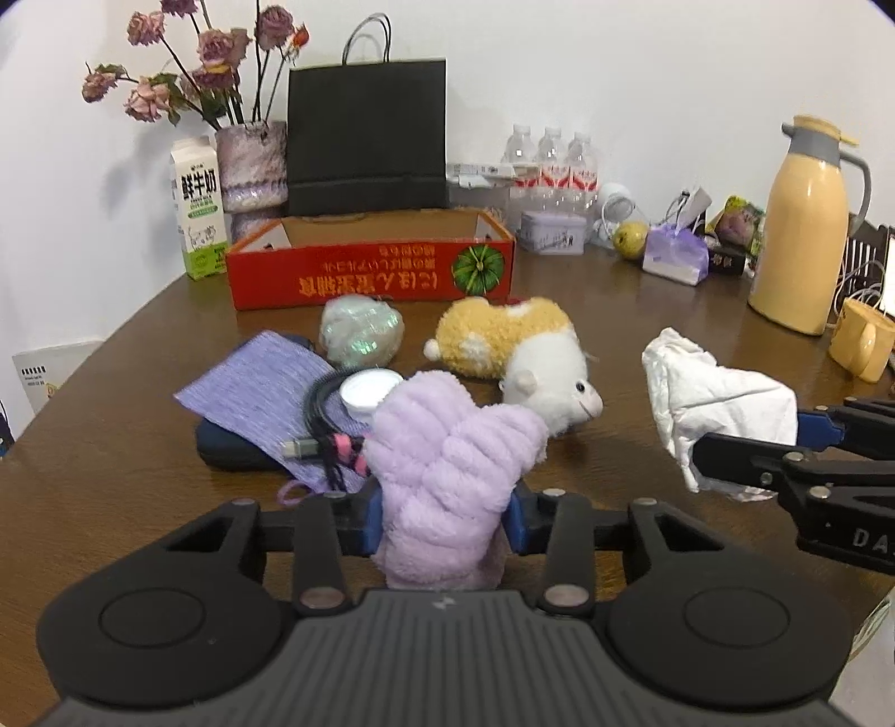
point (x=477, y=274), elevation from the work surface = 32 mm.
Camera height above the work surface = 171 mm.
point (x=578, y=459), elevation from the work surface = 0 mm.
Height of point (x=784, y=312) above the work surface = 22 mm.
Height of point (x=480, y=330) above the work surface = 45 mm.
